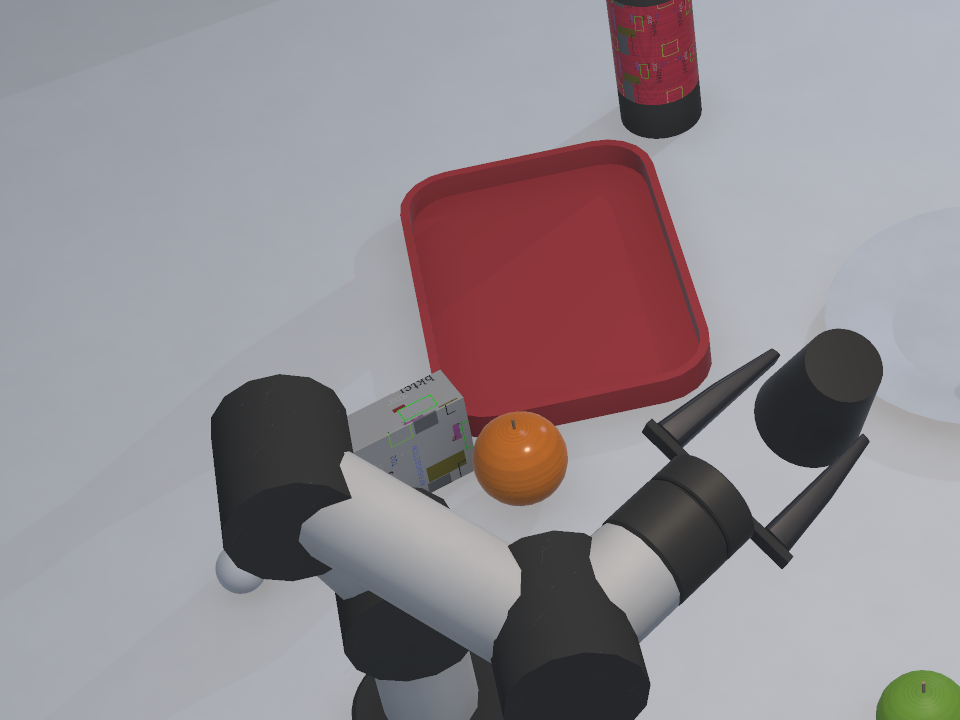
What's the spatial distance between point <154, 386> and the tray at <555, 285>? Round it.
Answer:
Approx. 0.4 m
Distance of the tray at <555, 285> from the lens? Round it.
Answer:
Approx. 2.0 m
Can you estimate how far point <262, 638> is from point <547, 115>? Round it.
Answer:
Approx. 0.6 m
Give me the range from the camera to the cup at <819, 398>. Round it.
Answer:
Approx. 1.4 m
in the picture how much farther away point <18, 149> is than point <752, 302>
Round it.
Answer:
Approx. 0.3 m
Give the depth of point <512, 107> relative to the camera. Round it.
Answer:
Approx. 2.2 m
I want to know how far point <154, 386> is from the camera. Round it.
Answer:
Approx. 2.0 m
